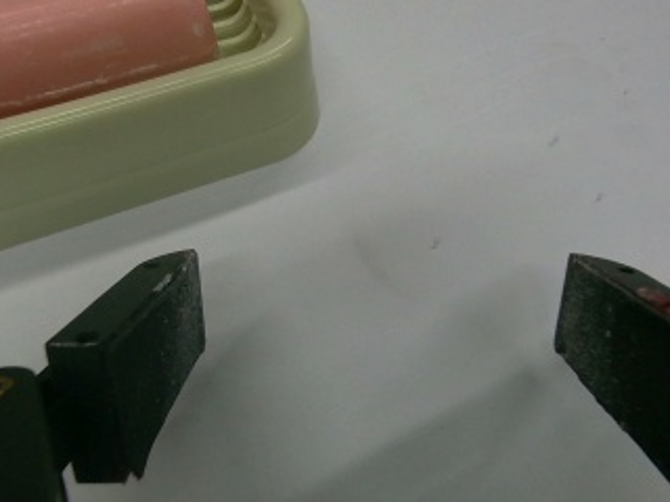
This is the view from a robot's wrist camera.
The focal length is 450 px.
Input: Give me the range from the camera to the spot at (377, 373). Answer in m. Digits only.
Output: 0.105
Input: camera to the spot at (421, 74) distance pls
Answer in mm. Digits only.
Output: 151
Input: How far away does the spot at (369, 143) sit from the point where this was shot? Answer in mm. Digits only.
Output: 137
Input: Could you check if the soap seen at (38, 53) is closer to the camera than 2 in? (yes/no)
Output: No
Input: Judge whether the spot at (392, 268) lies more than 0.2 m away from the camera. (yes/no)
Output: No
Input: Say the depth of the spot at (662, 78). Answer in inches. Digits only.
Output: 6.0
